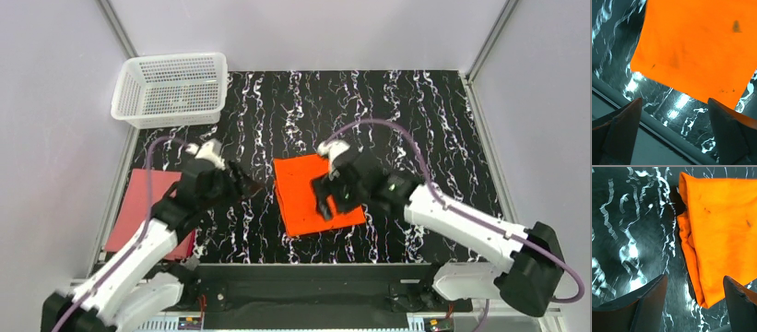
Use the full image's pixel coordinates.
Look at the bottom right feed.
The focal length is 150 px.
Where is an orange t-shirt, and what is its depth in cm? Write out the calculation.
Location: (727, 232)
Opposite edges: (720, 178), (722, 298)
Size in pixels = √((722 - 720)² + (298 - 178)²) = 120 px
Real size ≈ 22.9 cm
Distance from the camera = focal length · real size / size in pixels = 150 · 22.9 / 120 = 28.6 cm
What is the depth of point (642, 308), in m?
0.084
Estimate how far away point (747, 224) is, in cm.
32.9
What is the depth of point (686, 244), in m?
0.265
